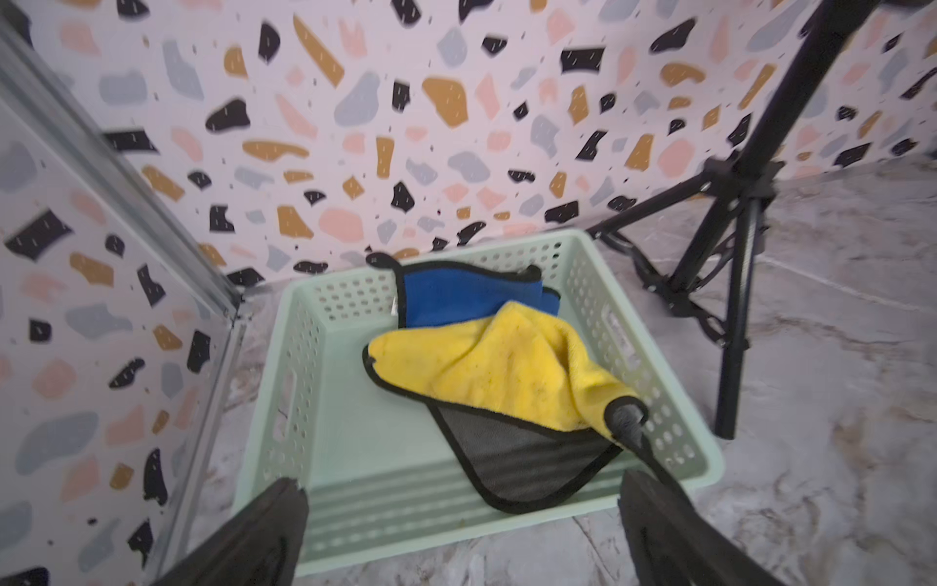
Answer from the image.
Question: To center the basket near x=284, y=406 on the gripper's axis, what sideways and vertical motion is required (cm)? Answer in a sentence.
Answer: In gripper coordinates, pointing the fingers straight at the basket near x=284, y=406 calls for a shift of 16 cm left and 13 cm down.

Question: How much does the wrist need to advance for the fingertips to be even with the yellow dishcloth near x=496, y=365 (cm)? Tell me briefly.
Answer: About 21 cm.

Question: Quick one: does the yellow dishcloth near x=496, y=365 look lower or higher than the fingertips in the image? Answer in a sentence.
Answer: In the image, the yellow dishcloth near x=496, y=365 appears higher than the fingertips.

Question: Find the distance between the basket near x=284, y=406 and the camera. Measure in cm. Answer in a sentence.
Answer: The basket near x=284, y=406 sits about 30 cm away.

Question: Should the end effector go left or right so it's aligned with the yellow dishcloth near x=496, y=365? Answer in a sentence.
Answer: It's right for the yellow dishcloth near x=496, y=365.

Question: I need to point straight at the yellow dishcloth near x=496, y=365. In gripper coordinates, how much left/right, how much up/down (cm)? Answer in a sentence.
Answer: It's 3 cm right and 12 cm down in the gripper's frame.

